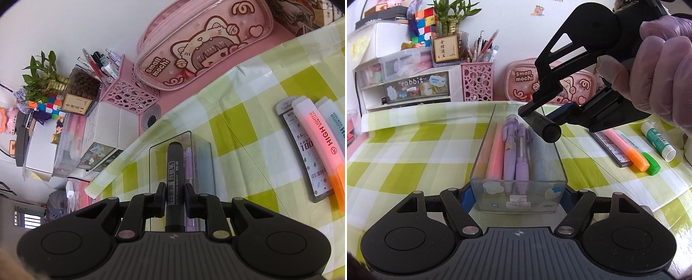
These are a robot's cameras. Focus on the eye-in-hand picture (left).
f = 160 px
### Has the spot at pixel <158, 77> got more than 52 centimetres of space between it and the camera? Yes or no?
No

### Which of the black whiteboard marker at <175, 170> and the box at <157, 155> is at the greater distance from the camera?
box

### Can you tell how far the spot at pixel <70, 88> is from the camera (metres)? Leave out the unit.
0.244

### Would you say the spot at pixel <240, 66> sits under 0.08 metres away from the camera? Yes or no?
No

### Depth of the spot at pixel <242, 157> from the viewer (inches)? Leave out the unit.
6.9

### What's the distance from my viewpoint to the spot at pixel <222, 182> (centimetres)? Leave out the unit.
18.4

